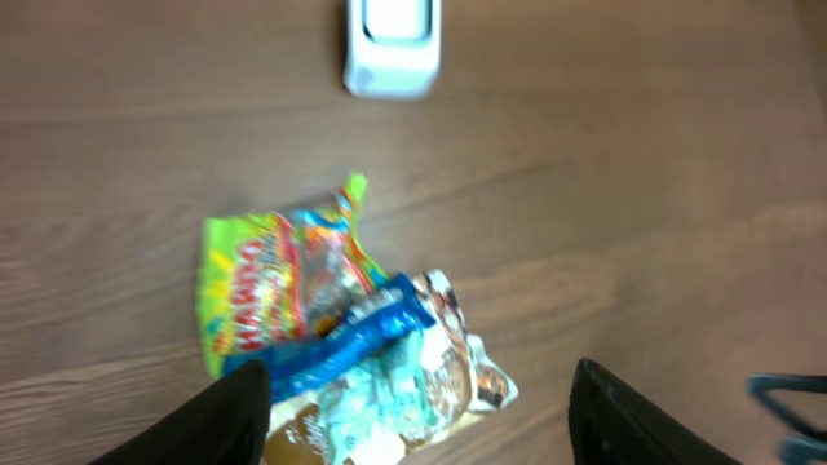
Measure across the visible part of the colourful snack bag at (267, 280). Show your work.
True size ≈ 15.0 cm
Opposite edges: (198, 302), (362, 251)
Size in the image = √((362 − 198)² + (302 − 251)²) = 172 px
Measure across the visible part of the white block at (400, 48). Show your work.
True size ≈ 9.1 cm
Opposite edges: (347, 47), (439, 50)
Size in the image = √((439 − 347)² + (50 − 47)²) = 92 px
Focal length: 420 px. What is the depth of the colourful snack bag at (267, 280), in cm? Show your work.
Distance = focal length × true size ÷ size in the image = 420 × 15.0 ÷ 172 = 36.6 cm
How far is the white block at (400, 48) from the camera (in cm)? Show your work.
Distance = focal length × true size ÷ size in the image = 420 × 9.1 ÷ 92 = 41.5 cm
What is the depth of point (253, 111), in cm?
41.5
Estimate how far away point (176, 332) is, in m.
0.367
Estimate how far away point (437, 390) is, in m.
0.396
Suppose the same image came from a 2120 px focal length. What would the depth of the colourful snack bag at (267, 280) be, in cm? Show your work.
Distance = focal length × true size ÷ size in the image = 2120 × 15.0 ÷ 172 = 184.9 cm
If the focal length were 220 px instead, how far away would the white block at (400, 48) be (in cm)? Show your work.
Distance = focal length × true size ÷ size in the image = 220 × 9.1 ÷ 92 = 21.8 cm
